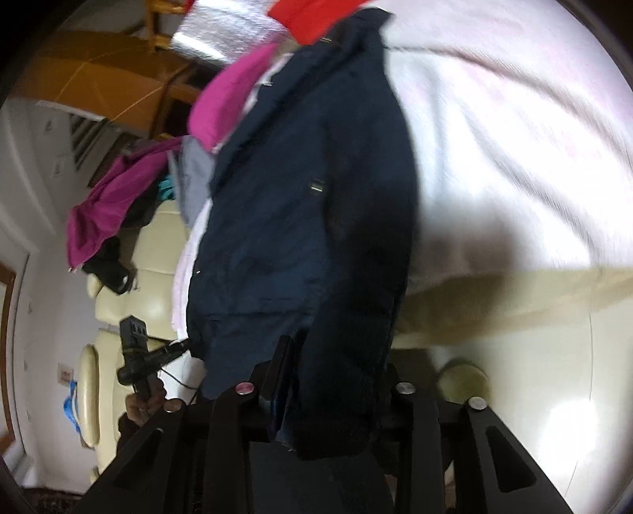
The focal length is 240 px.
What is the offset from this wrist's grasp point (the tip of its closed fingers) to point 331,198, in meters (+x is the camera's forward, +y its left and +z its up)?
(0.027, -0.006, 0.090)

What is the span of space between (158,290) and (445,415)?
36.22 inches

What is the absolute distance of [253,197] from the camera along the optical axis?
0.254m

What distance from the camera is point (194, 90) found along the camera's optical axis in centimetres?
75.4

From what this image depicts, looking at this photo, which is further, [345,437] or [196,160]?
[196,160]

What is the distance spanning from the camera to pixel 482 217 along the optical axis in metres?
0.100

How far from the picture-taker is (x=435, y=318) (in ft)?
0.516

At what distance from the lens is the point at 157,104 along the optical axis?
2.425 ft

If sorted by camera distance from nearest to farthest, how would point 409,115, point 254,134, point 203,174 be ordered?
point 409,115 < point 254,134 < point 203,174

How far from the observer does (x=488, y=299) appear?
0.124m

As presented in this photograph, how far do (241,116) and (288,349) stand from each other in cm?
80.9

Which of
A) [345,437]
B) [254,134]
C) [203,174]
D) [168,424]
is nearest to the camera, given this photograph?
[168,424]

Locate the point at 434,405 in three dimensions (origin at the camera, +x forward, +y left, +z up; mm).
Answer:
(67, -38, -42)

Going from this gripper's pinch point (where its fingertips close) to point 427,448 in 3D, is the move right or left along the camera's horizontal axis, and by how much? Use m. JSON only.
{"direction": "right", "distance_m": 0.028}

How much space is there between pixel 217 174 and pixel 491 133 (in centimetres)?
47.0

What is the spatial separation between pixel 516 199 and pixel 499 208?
0.011 m

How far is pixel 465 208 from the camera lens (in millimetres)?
105

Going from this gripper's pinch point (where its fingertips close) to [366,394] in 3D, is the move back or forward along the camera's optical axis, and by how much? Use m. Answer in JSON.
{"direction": "back", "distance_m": 0.045}

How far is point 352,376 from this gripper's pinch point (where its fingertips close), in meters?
0.043

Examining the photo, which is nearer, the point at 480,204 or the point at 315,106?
the point at 480,204

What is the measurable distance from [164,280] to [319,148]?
2.661 ft

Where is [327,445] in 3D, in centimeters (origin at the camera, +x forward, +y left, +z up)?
(8.1, -0.3, -6.6)

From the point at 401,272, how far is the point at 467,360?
0.407m

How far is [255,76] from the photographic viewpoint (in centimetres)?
53.3

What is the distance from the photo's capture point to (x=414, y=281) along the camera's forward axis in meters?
0.132

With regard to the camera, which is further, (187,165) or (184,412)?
(187,165)

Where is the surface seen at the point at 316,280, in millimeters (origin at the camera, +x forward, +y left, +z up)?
(142, 3, -1)
